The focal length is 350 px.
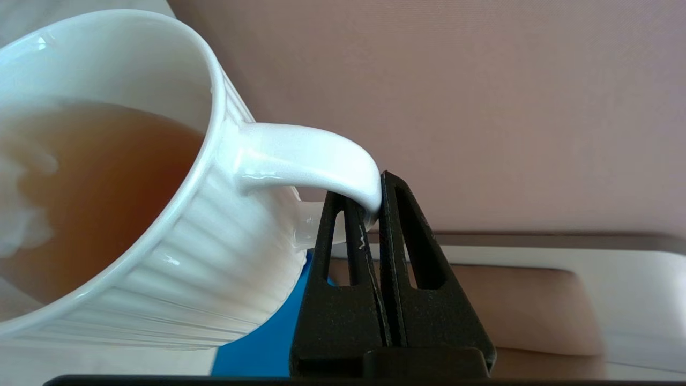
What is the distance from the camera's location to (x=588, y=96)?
26.5 cm

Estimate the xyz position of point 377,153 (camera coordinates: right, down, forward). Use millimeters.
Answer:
(38, -48, 394)

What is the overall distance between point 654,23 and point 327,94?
250 mm

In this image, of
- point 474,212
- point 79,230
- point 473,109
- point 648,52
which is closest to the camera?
point 79,230

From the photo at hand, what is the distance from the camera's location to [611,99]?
0.264 m

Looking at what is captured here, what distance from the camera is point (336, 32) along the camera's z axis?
28.5 cm

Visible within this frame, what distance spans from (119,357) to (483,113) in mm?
335

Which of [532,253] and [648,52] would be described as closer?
[648,52]

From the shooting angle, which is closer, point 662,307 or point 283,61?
point 283,61

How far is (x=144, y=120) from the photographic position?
0.128 meters

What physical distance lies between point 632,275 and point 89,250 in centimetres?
57.1

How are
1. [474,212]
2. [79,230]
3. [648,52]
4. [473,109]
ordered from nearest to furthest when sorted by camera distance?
[79,230] → [648,52] → [473,109] → [474,212]

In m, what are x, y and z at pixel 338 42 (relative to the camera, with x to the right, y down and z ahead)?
(-0.005, -0.130, 0.292)

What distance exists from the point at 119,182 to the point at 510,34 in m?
0.257

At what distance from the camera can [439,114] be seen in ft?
1.055

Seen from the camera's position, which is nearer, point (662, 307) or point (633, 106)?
point (633, 106)

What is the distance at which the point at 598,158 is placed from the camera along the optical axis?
318 millimetres

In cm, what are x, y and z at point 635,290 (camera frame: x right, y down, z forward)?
(39.6, 13.0, 46.4)

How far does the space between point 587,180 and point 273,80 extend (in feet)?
1.095

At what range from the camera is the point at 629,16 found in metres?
0.214

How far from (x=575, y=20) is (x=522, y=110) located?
0.261ft

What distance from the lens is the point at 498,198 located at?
0.394 meters

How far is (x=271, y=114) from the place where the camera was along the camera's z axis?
0.400m
